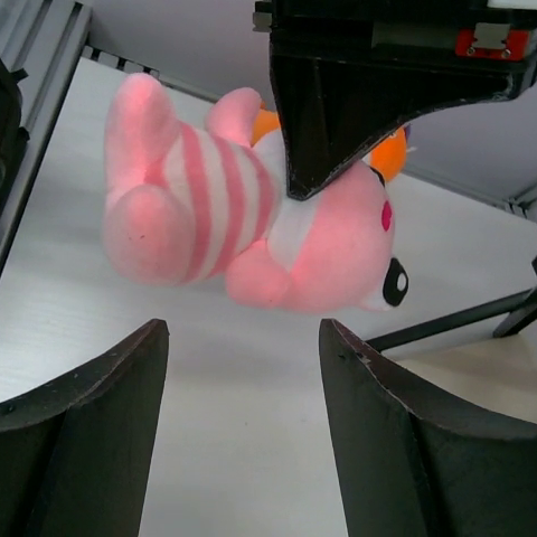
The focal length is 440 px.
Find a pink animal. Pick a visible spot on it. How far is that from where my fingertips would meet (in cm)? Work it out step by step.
Where the fingertips would meet: pixel (242, 331), depth: about 14.9 cm
Pink animal: pixel (200, 209), depth: about 20.0 cm
Forward = object depth - fingertip depth = 20.0 - 14.9 = 5.1 cm
Right of the fingertips: about -2.0 cm
Down from the fingertips: about -4.9 cm
Straight-line distance = sqrt(forward^2 + right^2 + down^2) = sqrt(5.1^2 + (-2.0)^2 + (-4.9)^2) = 7.3 cm
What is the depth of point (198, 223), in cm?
19.8
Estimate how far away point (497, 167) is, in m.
0.693
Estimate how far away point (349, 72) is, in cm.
17.8
